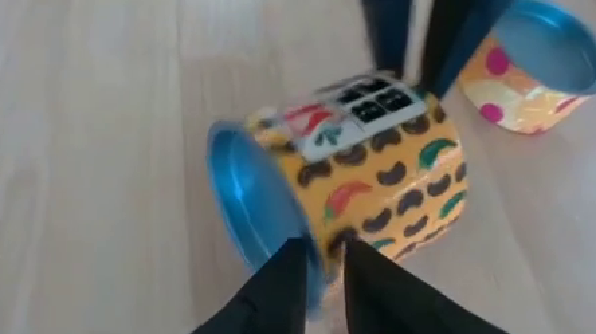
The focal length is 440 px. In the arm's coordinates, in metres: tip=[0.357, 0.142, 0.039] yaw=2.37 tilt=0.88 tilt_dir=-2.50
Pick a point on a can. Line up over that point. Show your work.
Can: at (536, 70)
Where the gripper would land: (326, 253)
Gap right in the picture ≈ 0.114 m
Gap up in the picture ≈ 0.107 m
Picture right, in the arm's axes = (cos(yaw), sin(yaw)) = (cos(2.37), sin(2.37)) = (-0.717, 0.697)
Picture up, in the arm's axes = (-sin(yaw), cos(yaw)) = (-0.697, -0.717)
Move = gap right * picture right + gap up * picture up = 0.114 * (-0.717, 0.697) + 0.107 * (-0.697, -0.717) = (-0.156, 0.003) m
Goal = tip + move = (0.357, 0.142) + (-0.156, 0.003) = (0.201, 0.145) m
Distance to move = sqrt((-0.156)^2 + 0.003^2) = 0.156 m
Lined up already (within 0.02 m)? 0.156 >= 0.02, so no
